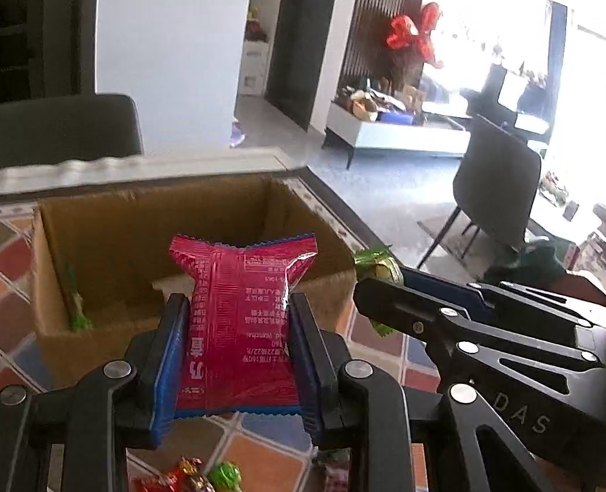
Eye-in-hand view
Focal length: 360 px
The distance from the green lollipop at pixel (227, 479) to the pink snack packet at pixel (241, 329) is 0.7 feet.
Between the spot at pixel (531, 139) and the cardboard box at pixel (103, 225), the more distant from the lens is the spot at pixel (531, 139).
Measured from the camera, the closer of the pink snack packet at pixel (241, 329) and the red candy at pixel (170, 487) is the pink snack packet.
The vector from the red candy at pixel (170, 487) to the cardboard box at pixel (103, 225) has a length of 0.8 feet.
